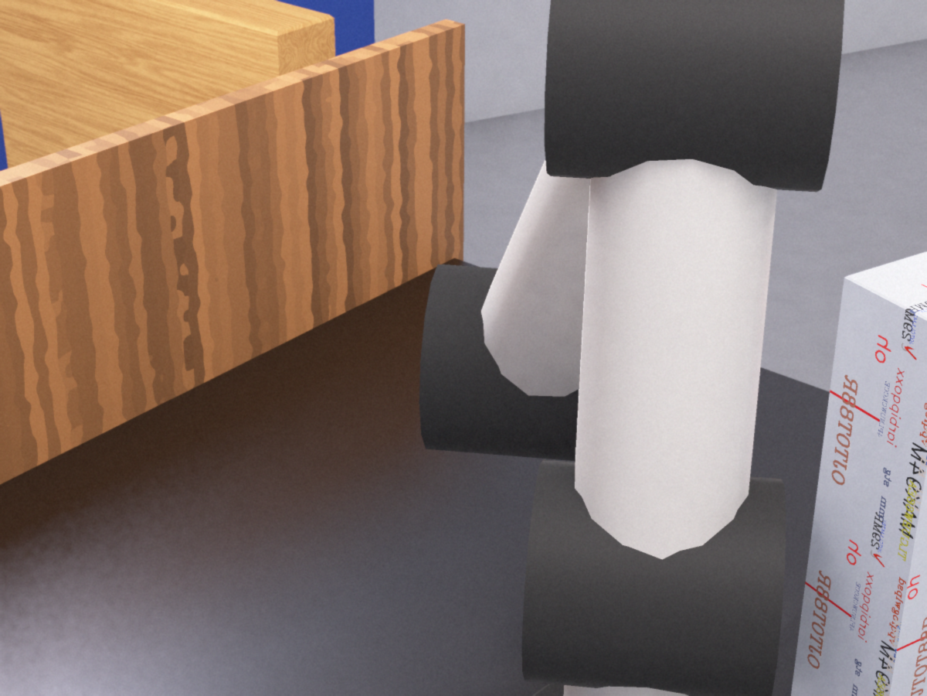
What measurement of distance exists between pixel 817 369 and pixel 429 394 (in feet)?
6.706

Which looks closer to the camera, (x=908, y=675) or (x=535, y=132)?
(x=908, y=675)

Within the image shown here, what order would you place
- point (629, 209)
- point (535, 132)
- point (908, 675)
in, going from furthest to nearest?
point (535, 132), point (908, 675), point (629, 209)

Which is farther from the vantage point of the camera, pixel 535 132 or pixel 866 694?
pixel 535 132

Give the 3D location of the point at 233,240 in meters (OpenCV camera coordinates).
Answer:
(-0.164, -0.076, 1.164)

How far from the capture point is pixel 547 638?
0.710 m

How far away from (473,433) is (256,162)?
0.384 m

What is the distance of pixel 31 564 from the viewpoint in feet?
3.235

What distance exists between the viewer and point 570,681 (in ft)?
2.417

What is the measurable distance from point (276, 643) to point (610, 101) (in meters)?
0.426

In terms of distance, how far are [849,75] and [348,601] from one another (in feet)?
11.435

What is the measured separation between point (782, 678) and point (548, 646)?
236 mm

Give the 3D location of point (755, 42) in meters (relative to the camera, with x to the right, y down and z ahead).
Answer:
(0.109, -0.114, 0.611)

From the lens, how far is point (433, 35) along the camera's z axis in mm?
1267

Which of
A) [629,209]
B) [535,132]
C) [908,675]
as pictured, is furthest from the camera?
[535,132]

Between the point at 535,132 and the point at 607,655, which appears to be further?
the point at 535,132

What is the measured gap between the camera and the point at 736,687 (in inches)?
28.09

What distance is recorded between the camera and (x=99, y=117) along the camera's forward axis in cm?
220.3

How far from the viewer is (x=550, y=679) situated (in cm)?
73.7

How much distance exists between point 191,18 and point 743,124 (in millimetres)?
1487

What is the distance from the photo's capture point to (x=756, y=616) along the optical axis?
2.278 feet

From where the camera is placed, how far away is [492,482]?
1070 millimetres

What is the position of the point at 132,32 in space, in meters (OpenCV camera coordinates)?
(-0.424, -0.404, 2.091)
